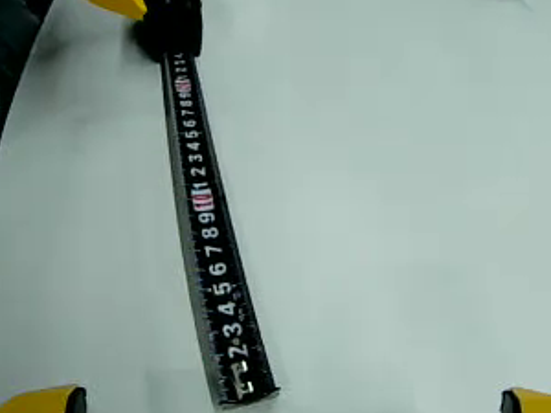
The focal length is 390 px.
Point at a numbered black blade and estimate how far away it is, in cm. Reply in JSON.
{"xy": [230, 336], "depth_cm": 16.1}
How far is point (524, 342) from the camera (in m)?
0.174
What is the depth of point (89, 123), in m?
0.237
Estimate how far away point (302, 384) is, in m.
0.160
